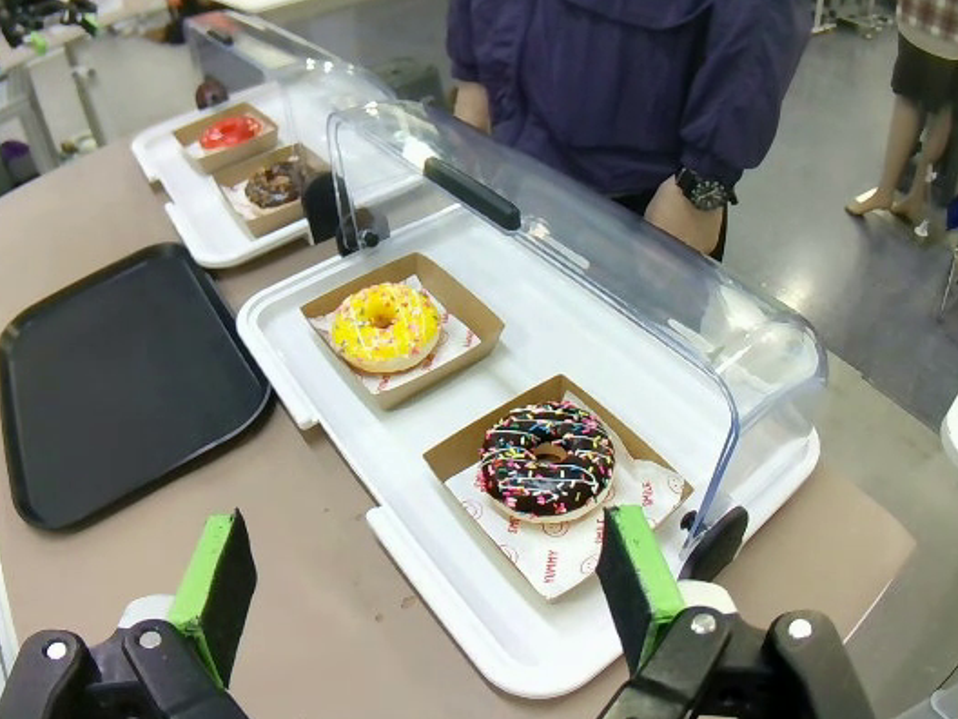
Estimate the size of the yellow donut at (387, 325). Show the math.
Real size: about 9.2 cm
Opposite edges: (332, 328), (439, 328)
Size in the image = 439 - 332 = 107 px
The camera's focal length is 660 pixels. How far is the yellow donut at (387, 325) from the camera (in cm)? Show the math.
Depth = focal length * real size / size in the image = 660 * 9.2 / 107 = 56.7 cm
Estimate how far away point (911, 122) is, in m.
1.769
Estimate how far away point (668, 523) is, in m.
0.407
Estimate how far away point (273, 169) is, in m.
0.786
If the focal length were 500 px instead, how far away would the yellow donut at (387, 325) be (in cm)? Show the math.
Depth = focal length * real size / size in the image = 500 * 9.2 / 107 = 43.0 cm
